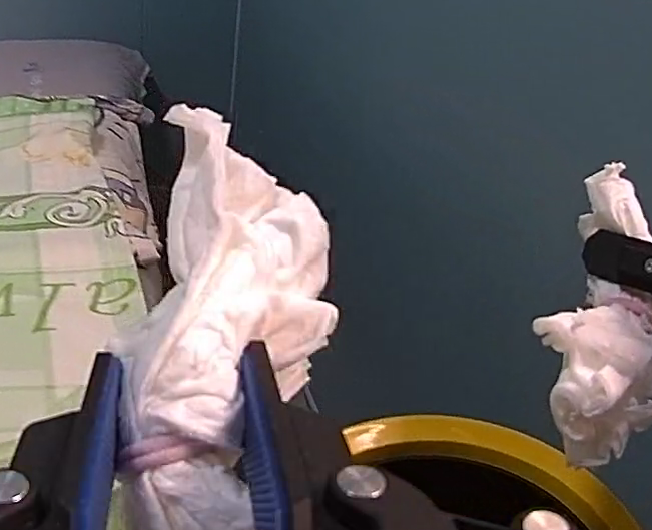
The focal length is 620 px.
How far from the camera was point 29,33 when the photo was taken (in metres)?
1.473

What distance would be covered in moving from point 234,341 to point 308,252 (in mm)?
30

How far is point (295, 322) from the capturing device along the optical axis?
0.139m

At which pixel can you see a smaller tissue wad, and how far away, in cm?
[607, 388], 21.1 cm

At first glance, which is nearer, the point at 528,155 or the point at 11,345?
the point at 11,345

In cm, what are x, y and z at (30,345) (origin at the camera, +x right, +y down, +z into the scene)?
(-25.3, 7.4, 49.0)

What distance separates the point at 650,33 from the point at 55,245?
61.1 centimetres

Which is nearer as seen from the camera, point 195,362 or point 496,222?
point 195,362

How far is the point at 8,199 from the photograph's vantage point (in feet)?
2.246

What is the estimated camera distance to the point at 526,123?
1.900 feet

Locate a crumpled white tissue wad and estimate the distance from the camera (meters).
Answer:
[246,257], 0.136 meters

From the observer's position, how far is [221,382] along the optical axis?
0.381 feet

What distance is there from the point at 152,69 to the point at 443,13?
1.185 metres

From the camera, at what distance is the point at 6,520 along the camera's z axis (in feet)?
0.219

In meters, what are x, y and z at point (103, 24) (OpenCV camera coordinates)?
(-0.599, -0.671, 1.538)

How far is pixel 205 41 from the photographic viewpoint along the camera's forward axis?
1.663 metres

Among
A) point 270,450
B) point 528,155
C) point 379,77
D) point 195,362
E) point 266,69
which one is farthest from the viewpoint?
point 266,69

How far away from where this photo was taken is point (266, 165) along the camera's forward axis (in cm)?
147.3

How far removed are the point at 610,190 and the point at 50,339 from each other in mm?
455
